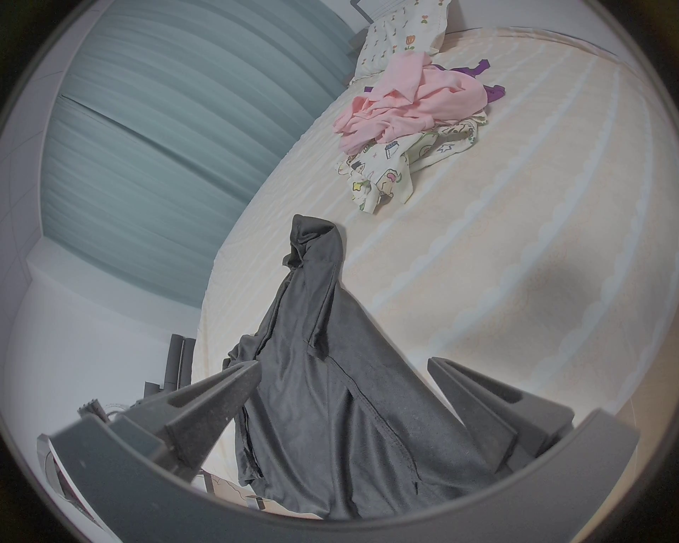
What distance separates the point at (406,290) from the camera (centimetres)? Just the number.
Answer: 19.0
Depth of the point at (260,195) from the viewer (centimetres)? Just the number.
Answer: 97.7
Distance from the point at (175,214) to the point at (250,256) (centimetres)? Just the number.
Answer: 142.2
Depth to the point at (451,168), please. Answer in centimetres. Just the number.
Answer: 20.3
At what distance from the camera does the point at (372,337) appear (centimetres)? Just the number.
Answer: 18.8
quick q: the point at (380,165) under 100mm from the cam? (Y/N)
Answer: N
